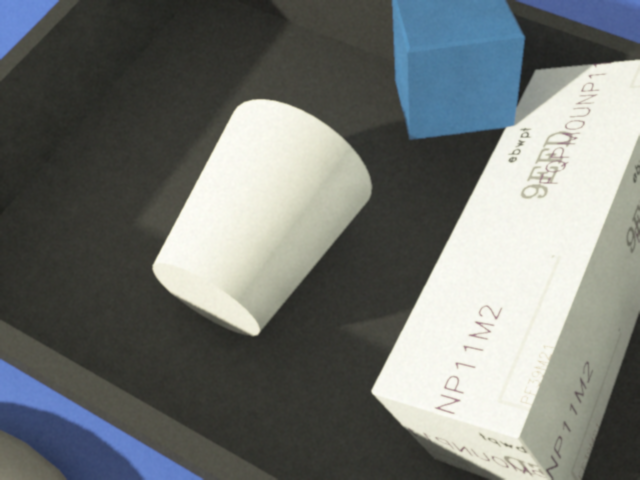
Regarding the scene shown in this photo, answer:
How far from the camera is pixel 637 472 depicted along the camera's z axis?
0.332 metres

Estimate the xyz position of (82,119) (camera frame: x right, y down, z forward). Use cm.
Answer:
(-15.5, -7.8, 44.0)

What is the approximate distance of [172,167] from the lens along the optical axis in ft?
1.385

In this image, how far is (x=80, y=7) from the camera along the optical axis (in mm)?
395

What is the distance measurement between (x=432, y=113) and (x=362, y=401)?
0.153m

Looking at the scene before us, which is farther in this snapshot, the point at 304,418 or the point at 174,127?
the point at 174,127

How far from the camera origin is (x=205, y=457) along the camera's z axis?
269 mm

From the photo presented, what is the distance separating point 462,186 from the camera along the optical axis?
41.1 cm

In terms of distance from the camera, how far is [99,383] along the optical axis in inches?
11.19

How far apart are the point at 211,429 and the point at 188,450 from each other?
7.6 cm

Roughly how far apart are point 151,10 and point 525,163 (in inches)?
10.78

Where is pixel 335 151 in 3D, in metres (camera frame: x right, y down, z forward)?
(0.008, -0.043, 0.332)

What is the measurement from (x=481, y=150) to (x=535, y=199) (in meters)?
0.113

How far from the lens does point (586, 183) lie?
12.11 inches

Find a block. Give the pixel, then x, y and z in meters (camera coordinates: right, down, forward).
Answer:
(456, 65), at (0.066, -0.085, 0.329)

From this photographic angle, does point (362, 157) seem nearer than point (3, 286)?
No

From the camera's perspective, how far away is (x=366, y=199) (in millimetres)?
363

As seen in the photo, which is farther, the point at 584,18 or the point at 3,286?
the point at 584,18
